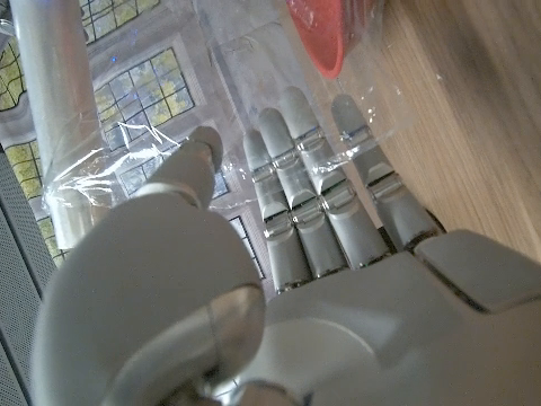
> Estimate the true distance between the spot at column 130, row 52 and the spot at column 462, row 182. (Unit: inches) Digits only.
34
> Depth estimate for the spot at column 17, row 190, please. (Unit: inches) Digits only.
60
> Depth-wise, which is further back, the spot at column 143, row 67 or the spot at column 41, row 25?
spot at column 143, row 67
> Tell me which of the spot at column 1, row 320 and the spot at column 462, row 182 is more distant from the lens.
spot at column 1, row 320
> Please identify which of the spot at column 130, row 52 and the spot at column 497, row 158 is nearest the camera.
spot at column 497, row 158
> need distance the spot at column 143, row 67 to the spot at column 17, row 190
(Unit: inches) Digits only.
51
